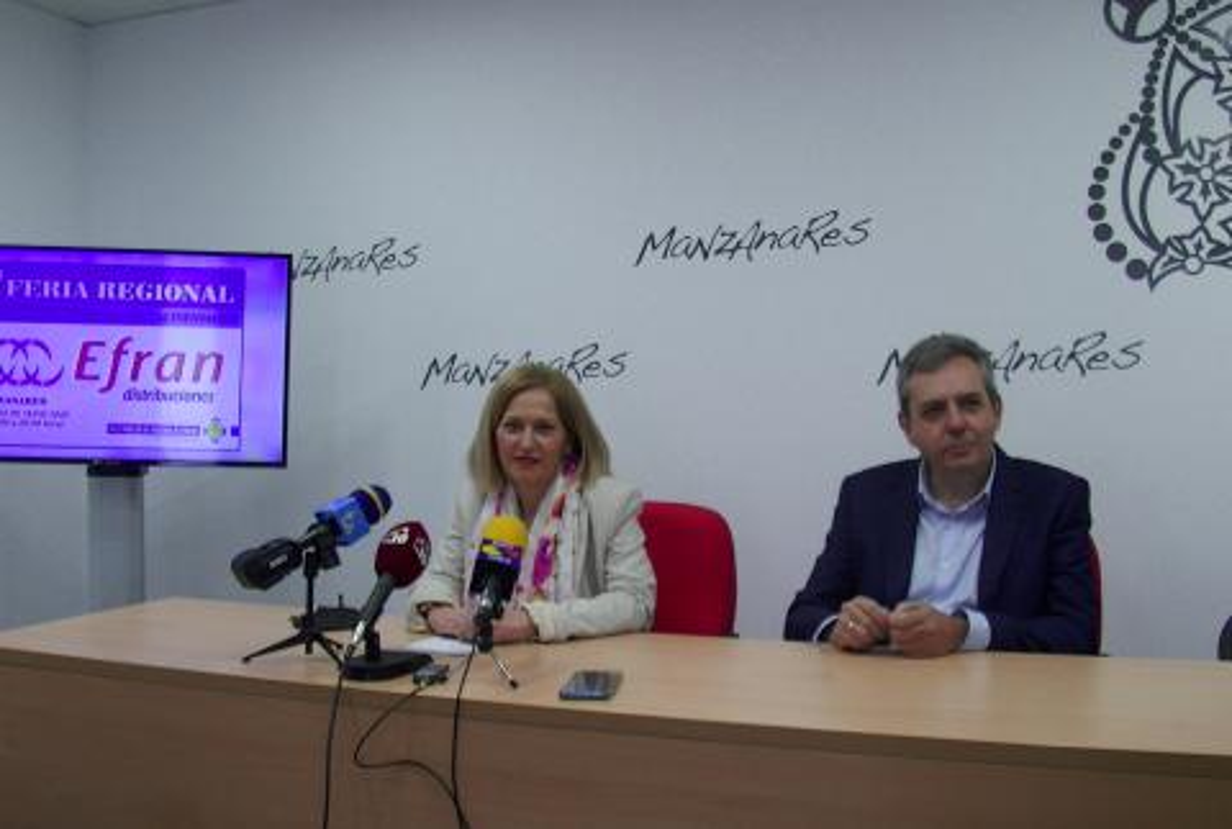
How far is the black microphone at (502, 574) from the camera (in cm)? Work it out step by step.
Opposite edges: (512, 514), (479, 650)
Physical span across the line of sight ≈ 23.8 cm
Span in the image = √((512 - 479)² + (650 - 514)²) = 140 px
Focal length ≈ 960 px
Distance = focal length × physical span / span in the image = 960 × 23.8 / 140 = 163.2 cm
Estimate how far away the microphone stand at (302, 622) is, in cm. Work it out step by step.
Opposite edges: (329, 542), (329, 659)
Physical span across the line of sight ≈ 22.5 cm
Span in the image = 659 - 542 = 117 px
Distance = focal length × physical span / span in the image = 960 × 22.5 / 117 = 184.6 cm
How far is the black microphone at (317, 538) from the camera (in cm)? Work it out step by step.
Opposite edges: (238, 584), (392, 500)
Physical span across the line of sight ≈ 31.9 cm
Span in the image = √((392 - 238)² + (584 - 500)²) = 175 px
Distance = focal length × physical span / span in the image = 960 × 31.9 / 175 = 175.0 cm
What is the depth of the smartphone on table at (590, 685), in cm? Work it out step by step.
Opposite edges: (561, 685), (621, 685)
Physical span across the line of sight ≈ 10.0 cm
Span in the image = 621 - 561 = 60 px
Distance = focal length × physical span / span in the image = 960 × 10.0 / 60 = 160.0 cm
